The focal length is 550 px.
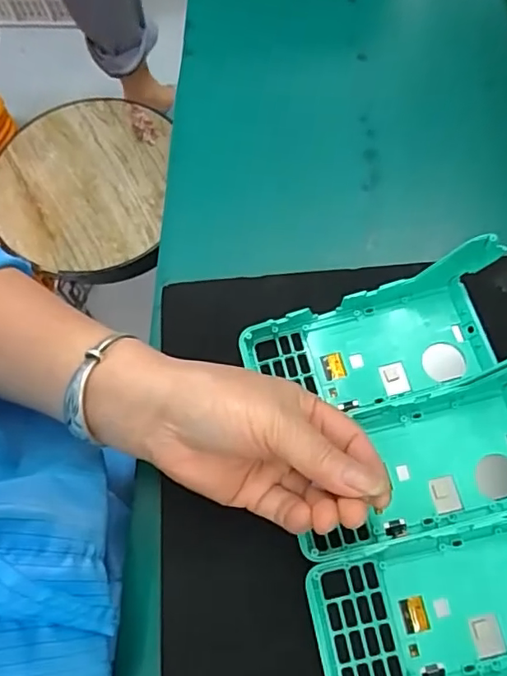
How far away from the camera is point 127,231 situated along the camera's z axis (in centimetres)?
72.5

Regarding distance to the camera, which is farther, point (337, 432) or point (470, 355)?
point (470, 355)

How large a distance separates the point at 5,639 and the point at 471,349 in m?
0.291

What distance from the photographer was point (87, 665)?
22.7 cm

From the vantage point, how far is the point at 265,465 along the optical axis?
0.947ft

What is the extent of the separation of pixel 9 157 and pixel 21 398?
0.605m

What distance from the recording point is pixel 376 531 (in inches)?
12.31

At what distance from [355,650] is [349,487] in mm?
107

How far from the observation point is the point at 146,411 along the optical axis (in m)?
0.274

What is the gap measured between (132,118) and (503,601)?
74.8cm

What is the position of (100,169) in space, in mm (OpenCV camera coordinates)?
(-209, -231, 768)

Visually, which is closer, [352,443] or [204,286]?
[352,443]

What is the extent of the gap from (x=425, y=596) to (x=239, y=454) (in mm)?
137

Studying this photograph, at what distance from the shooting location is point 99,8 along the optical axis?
1050 mm

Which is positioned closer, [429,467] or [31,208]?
[429,467]

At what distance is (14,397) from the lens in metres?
0.299

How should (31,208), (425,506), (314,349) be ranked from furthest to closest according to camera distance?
(31,208) → (314,349) → (425,506)

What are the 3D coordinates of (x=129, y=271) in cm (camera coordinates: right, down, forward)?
(-16.3, -8.8, 74.0)

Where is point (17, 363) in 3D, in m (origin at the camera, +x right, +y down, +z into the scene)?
(-0.122, 0.013, 0.292)

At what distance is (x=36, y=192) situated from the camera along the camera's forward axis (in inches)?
29.54

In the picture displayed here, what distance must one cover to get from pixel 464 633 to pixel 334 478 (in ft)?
0.412

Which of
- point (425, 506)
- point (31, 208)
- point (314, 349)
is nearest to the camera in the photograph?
point (425, 506)

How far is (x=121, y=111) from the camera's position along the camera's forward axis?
0.803m
